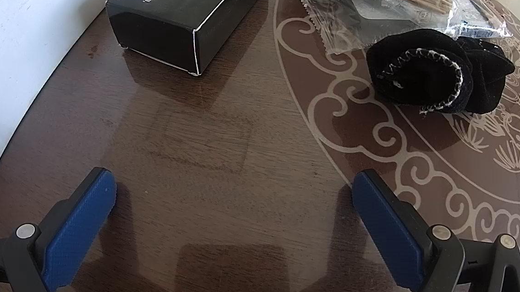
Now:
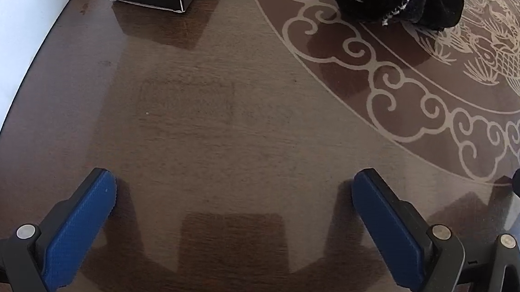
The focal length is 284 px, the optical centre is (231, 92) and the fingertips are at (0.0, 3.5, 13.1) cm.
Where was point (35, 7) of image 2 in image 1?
[38, 44]
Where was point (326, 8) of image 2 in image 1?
[359, 83]
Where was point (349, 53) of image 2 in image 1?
[379, 141]
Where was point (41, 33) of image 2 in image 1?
[44, 72]
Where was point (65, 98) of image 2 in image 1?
[63, 153]
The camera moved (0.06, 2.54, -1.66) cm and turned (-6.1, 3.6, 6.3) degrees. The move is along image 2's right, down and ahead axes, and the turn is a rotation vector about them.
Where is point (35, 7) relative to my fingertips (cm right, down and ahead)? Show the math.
In image 1: (38, 44)
Lens distortion: too large to triangulate
Estimated depth ≈ 14.2 cm
Right of the camera ≈ -12.4 cm
Down from the camera ≈ -5.4 cm
Offset = (right, down, depth) − fingertips = (-12.4, -5.4, 14.2) − (0.0, 3.5, 13.1) = (-12.4, -8.9, 1.1) cm
Between the fingers? no
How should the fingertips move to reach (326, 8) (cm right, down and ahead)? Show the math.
In image 1: (359, 83)
Lens distortion: too large to triangulate
Estimated depth ≈ 16.9 cm
Right of the camera ≈ 6.1 cm
Down from the camera ≈ -5.4 cm
Offset = (right, down, depth) − fingertips = (6.1, -5.4, 16.9) − (0.0, 3.5, 13.1) = (6.1, -8.9, 3.8) cm
Between the fingers? no
